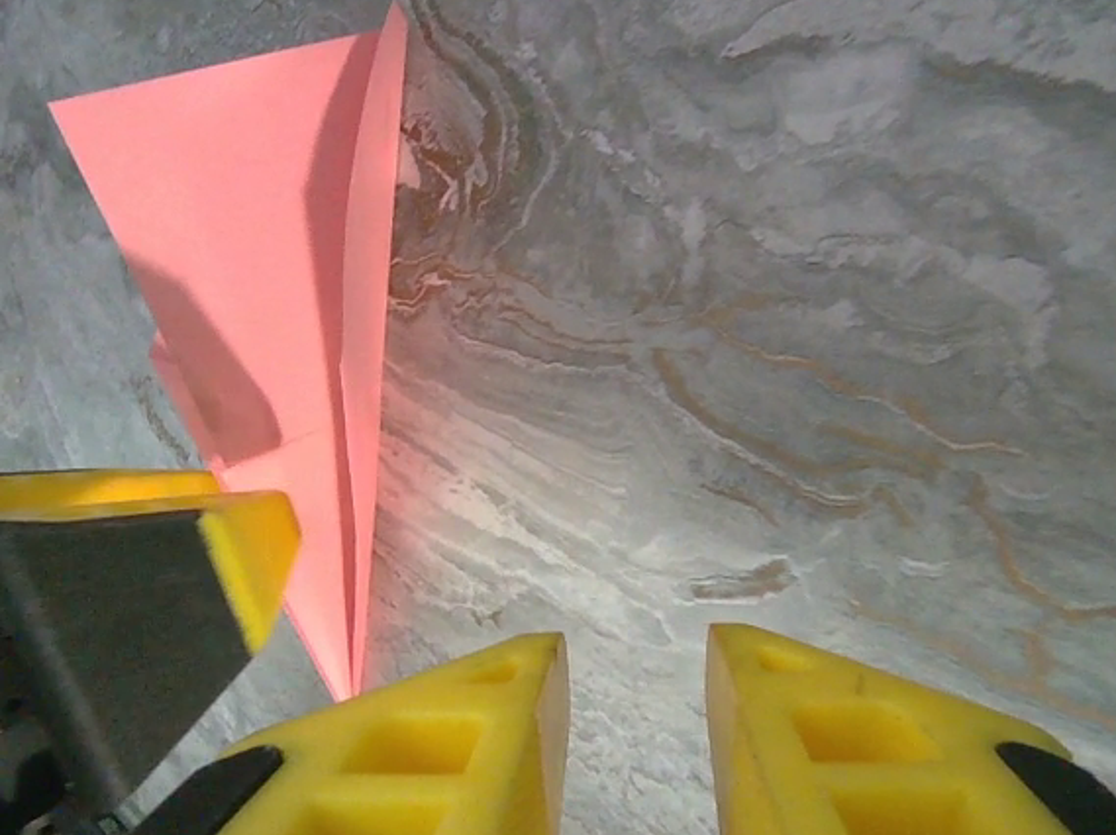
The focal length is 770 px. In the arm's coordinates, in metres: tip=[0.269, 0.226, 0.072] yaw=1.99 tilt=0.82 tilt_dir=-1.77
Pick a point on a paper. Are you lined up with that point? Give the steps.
Paper: at (242, 177)
Where the gripper would land if lowered vertically: (847, 569)
Gap right in the image ≈ -0.202 m
Gap up in the image ≈ 0.103 m
Image right, in the arm's axes = (cos(yaw), sin(yaw)) = (cos(1.99), sin(1.99)) = (-0.407, 0.913)
Image up, in the arm's axes = (-sin(yaw), cos(yaw)) = (-0.913, -0.407)
Move = gap right × image right + gap up × image up = -0.202 × (-0.407, 0.913) + 0.103 × (-0.913, -0.407) = (-0.012, -0.226) m
Goal = tip + move = (0.269, 0.226) + (-0.012, -0.226) = (0.257, 0.000) m
Distance to move = √((-0.012)² + (-0.226)²) = 0.226 m
Lined up (within 0.02 m)? 0.226 ≥ 0.02, so no
